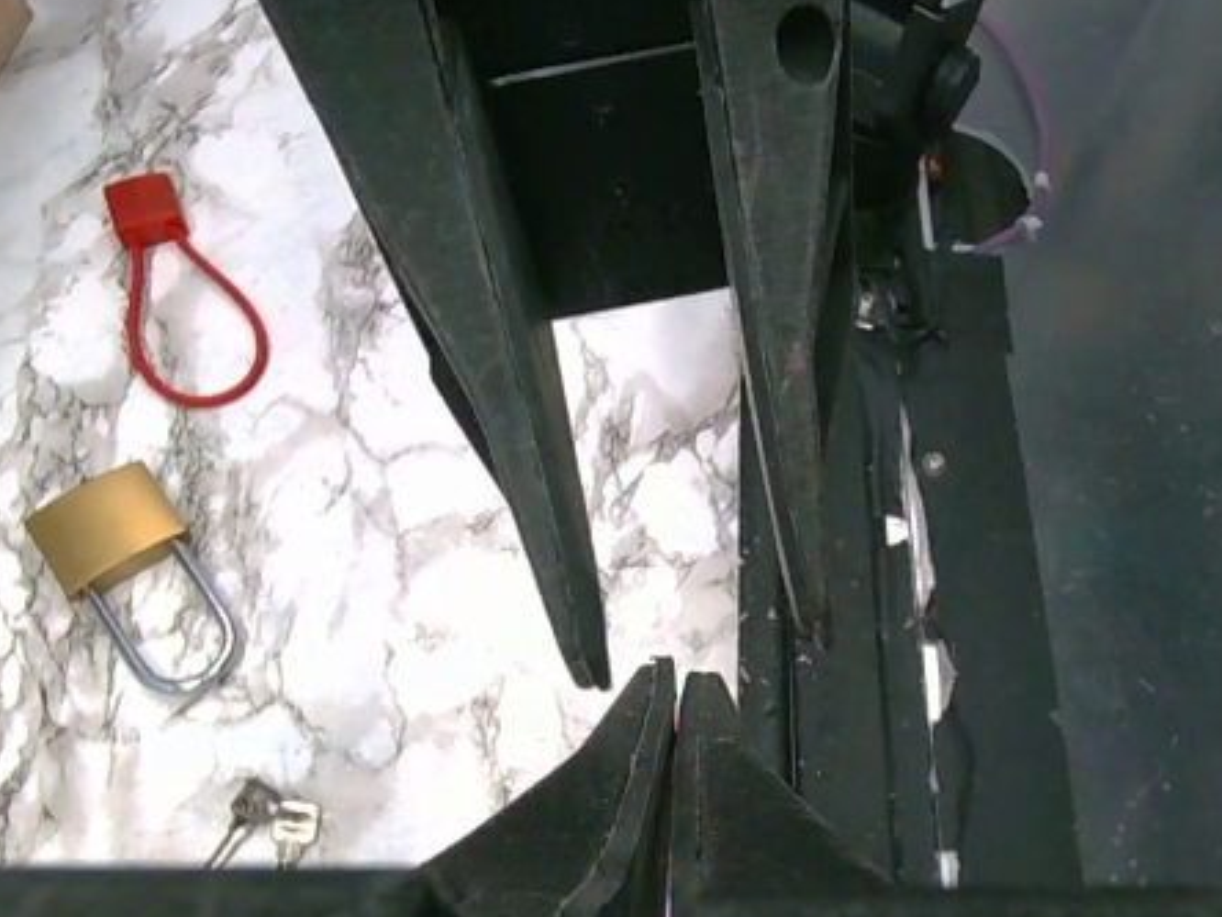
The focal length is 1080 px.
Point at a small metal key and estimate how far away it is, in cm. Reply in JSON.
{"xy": [257, 799], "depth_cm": 44.9}
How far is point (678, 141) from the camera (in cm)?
17.4
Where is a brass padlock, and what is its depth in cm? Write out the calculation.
Position in the image: (116, 524)
Opposite edges: (100, 613), (193, 554)
Apparent size = sqrt((193 - 100)^2 + (613 - 554)^2) = 110 px
Physical size: about 4.7 cm
Distance = focal length * physical size / apparent size = 1080 * 4.7 / 110 = 46.1 cm
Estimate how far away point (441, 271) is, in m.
0.141
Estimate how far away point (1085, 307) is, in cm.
59.7
